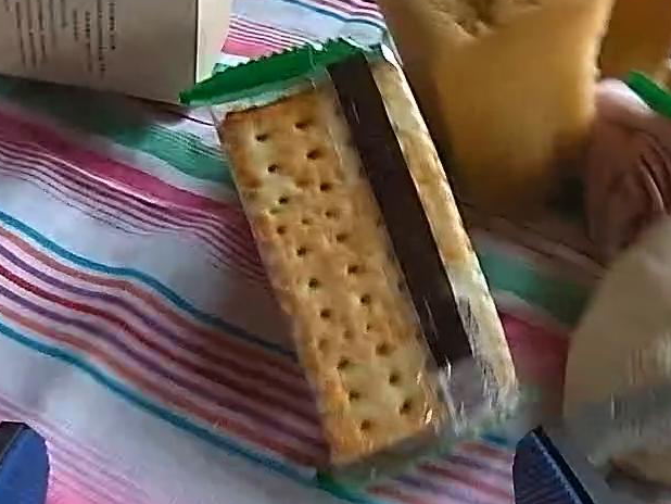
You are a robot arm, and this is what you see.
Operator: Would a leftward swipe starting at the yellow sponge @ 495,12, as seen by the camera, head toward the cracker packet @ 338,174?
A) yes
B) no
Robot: A)
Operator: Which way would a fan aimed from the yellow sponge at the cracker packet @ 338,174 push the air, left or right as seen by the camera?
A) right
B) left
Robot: B)
